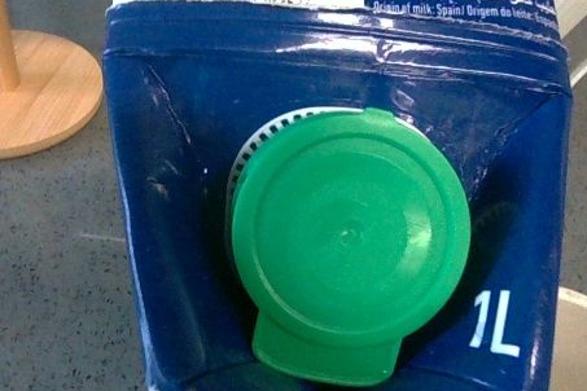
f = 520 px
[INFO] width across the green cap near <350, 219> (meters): 0.030
